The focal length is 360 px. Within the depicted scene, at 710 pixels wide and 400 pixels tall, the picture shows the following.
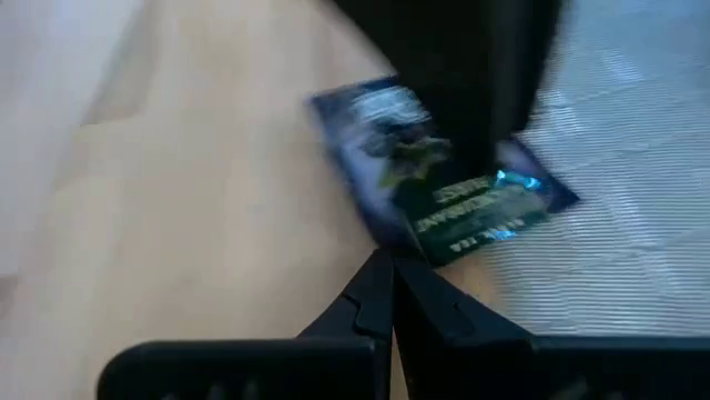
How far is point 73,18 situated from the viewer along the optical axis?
0.211 metres

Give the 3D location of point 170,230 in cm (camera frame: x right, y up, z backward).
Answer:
(-7.2, -1.1, -13.5)

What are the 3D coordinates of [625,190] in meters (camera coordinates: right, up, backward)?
(0.083, 0.003, -0.112)

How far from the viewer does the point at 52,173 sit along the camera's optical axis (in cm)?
15.9

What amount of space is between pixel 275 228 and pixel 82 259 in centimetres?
7.7

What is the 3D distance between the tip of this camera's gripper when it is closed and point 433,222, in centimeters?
1.7

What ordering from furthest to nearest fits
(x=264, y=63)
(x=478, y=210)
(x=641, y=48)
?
(x=264, y=63) > (x=641, y=48) > (x=478, y=210)

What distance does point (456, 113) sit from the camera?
0.322 feet

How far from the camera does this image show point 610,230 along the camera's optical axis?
0.354ft

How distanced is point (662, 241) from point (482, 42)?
0.083m

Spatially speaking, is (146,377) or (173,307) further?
(173,307)

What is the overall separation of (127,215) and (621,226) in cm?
17.5

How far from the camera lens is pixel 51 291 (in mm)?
132

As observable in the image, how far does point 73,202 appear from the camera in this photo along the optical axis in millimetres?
149

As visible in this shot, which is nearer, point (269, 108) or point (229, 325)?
point (229, 325)

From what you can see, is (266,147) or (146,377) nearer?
(146,377)

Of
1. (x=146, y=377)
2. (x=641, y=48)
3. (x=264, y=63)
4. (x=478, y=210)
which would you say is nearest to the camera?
(x=146, y=377)

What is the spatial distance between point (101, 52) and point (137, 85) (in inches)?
1.63

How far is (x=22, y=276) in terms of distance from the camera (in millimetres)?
137

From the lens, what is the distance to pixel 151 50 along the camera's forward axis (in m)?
0.185

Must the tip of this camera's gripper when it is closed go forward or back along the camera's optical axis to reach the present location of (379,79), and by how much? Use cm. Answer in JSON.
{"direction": "forward", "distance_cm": 3.5}

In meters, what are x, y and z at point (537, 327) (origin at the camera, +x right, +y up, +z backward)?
(0.049, -0.035, -0.100)

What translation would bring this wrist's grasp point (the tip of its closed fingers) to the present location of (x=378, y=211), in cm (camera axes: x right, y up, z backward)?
(-0.5, 1.5, -1.1)

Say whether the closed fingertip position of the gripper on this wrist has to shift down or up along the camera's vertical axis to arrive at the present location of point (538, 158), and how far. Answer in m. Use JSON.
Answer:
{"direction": "up", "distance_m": 0.033}

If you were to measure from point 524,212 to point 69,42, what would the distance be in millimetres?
251

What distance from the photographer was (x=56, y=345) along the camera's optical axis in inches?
4.82

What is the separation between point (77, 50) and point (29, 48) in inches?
1.40
